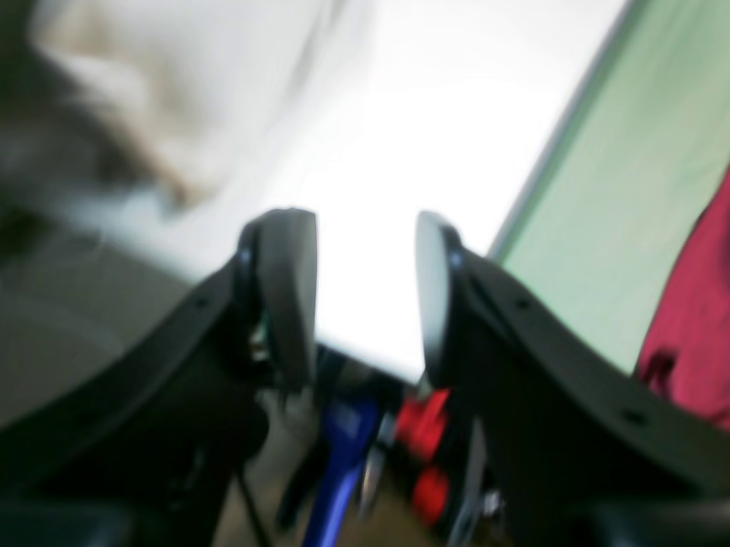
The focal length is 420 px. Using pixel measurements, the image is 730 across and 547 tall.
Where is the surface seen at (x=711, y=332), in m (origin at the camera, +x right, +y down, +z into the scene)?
(0.347, 0.059, 0.419)

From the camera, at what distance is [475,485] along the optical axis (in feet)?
0.715

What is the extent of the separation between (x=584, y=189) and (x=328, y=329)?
0.189 meters

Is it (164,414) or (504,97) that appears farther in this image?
(504,97)

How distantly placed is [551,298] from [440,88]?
158 mm

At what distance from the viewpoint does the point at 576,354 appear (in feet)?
0.223

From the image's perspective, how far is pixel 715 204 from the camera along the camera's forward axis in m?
0.364

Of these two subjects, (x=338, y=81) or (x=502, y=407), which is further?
(x=338, y=81)

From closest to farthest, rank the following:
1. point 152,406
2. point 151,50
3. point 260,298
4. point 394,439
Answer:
point 152,406
point 260,298
point 151,50
point 394,439

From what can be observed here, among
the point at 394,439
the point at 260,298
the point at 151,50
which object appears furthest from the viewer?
the point at 394,439

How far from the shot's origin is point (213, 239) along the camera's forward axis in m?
0.173

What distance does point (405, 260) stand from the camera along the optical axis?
0.730 ft

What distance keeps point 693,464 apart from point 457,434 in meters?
0.201

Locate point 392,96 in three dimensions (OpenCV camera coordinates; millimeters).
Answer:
(13, -82, 195)

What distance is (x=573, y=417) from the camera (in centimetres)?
6.0

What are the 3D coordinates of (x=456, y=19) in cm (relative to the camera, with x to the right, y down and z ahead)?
(4.4, -12.2, 20.1)

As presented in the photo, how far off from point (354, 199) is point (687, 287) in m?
0.346

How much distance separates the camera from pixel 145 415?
0.060 m

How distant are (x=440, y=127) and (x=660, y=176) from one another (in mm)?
207

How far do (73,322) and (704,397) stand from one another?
959 millimetres

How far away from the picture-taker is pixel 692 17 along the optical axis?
283mm

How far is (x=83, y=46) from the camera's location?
13.8cm

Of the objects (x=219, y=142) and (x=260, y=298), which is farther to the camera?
(x=219, y=142)
